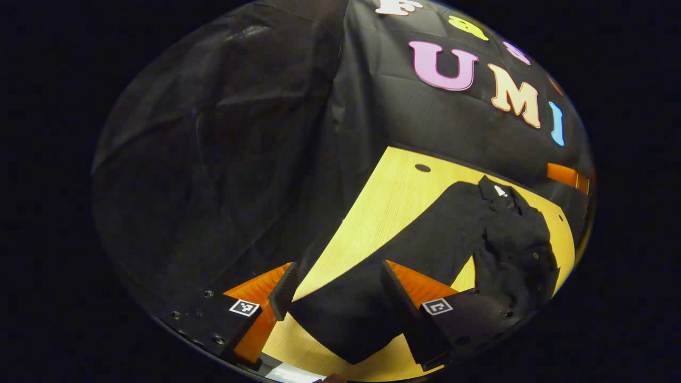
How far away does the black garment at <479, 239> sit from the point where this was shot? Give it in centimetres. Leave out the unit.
22.6
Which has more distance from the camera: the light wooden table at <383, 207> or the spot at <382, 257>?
light wooden table at <383, 207>
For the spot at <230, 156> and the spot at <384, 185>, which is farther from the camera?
spot at <384, 185>
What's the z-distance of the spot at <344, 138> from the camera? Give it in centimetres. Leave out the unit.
78.5
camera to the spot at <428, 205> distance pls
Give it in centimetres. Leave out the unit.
31.9
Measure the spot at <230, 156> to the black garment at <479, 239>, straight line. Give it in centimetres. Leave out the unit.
53.3
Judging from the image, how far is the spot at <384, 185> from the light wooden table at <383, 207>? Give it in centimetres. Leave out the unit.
8.7
